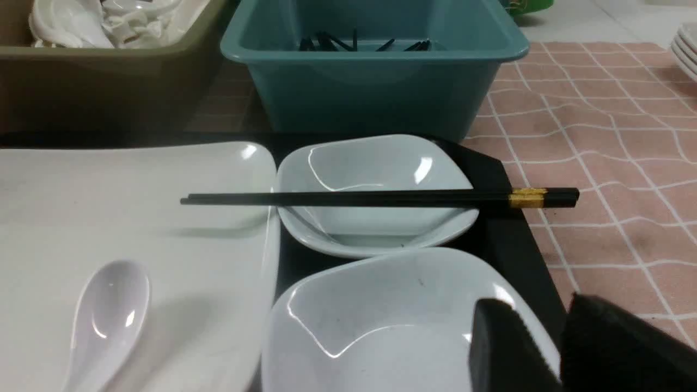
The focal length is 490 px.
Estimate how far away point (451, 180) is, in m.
0.353
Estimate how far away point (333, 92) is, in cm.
38.2
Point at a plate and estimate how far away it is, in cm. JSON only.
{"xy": [93, 213], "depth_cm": 36.3}
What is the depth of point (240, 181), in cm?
38.6
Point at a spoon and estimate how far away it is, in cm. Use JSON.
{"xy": [115, 297], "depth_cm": 29.3}
